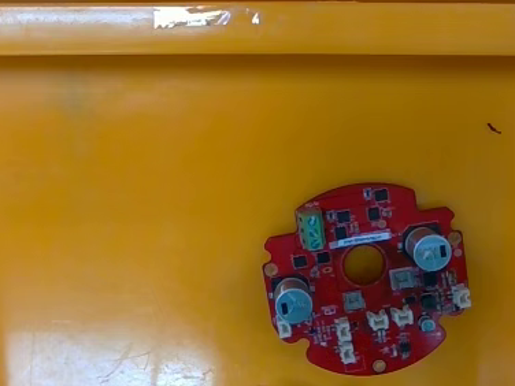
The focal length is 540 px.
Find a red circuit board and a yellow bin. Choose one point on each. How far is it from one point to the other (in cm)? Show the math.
Red circuit board: at (384, 218), depth ≈ 24.1 cm
Yellow bin: at (123, 74), depth ≈ 22.8 cm
Gap in the image plane ≈ 12.9 cm
Depth gap = 24.1 - 22.8 = 1.3 cm
Straight-line distance = sqrt(gap in the image plane^2 + depth gap^2) = sqrt(12.9^2 + 1.3^2) = 13.0 cm
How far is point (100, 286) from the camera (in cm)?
25.7
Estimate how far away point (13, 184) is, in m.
0.242
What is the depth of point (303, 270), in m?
0.246
